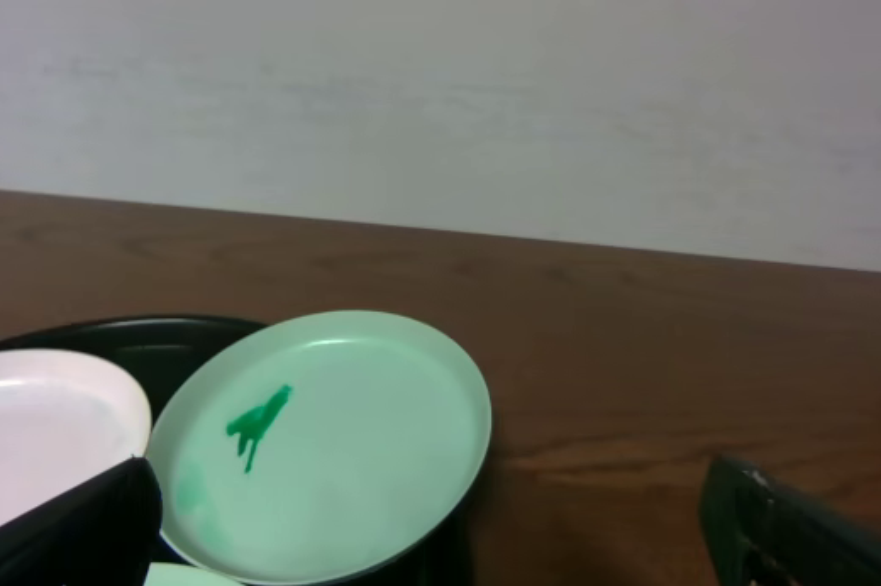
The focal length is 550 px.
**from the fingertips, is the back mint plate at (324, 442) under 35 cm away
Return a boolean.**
true

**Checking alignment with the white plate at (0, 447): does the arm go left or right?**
left

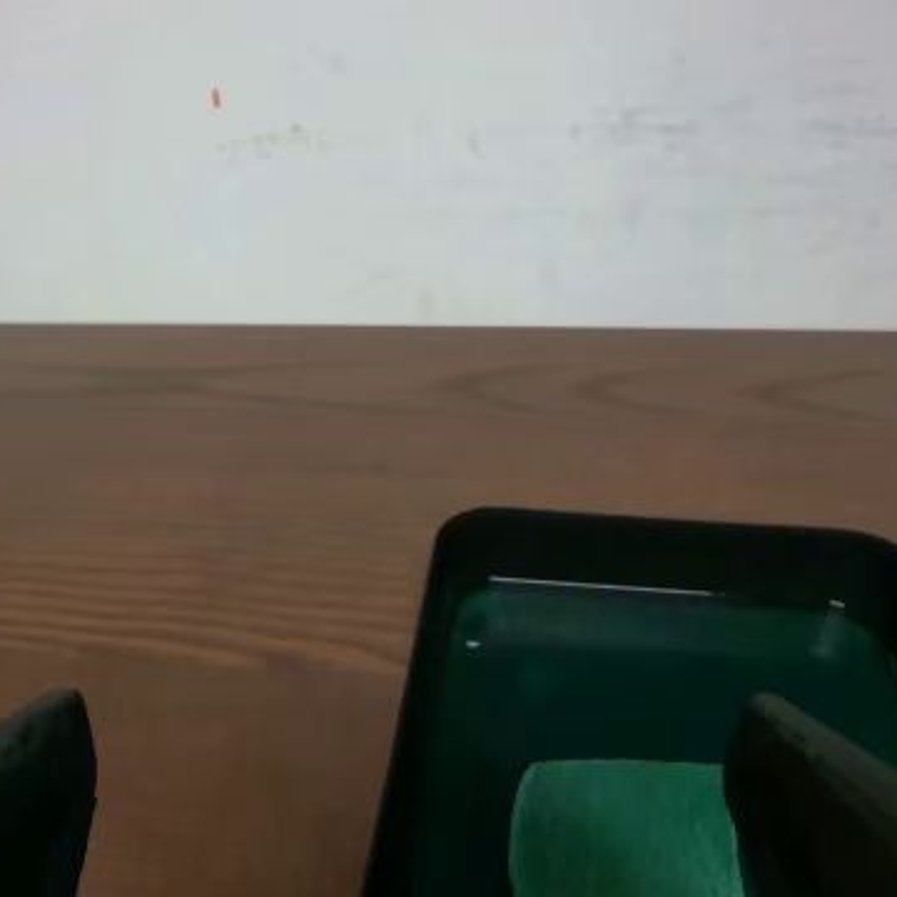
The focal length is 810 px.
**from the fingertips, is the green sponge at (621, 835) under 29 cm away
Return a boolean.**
true

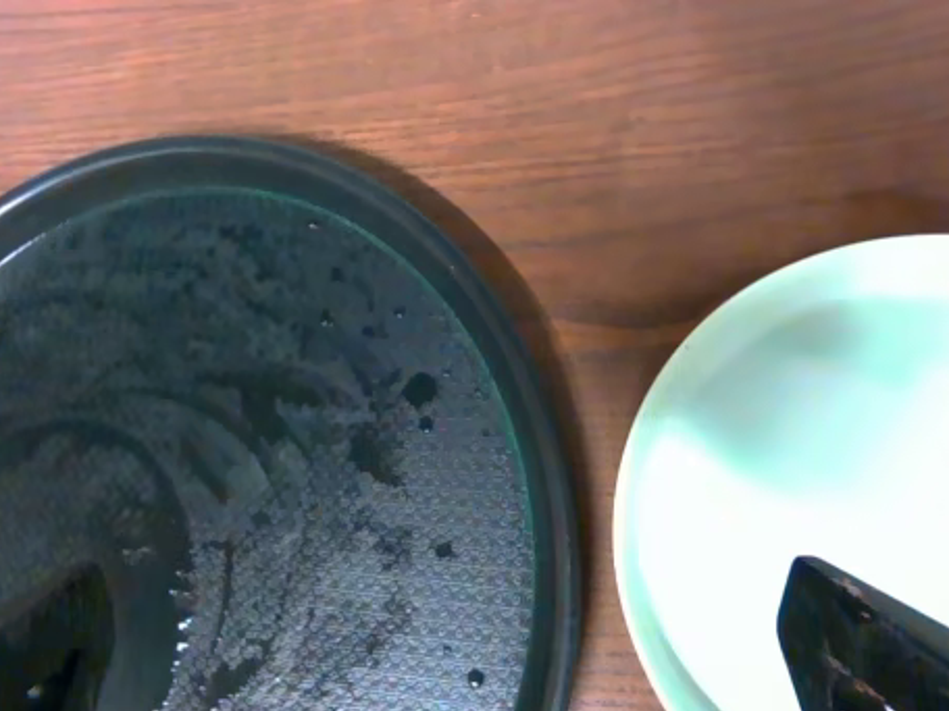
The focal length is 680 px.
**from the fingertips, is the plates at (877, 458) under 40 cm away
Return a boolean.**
true

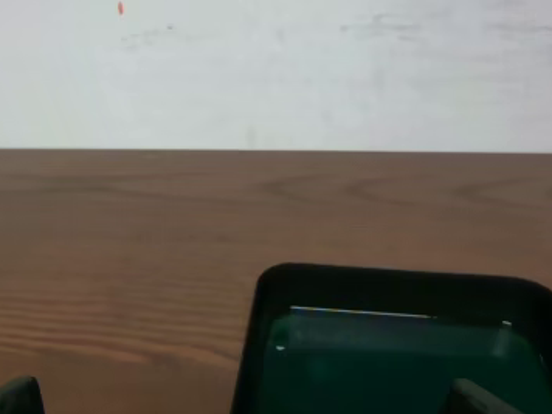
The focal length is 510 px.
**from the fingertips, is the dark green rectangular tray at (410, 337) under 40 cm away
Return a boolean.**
true

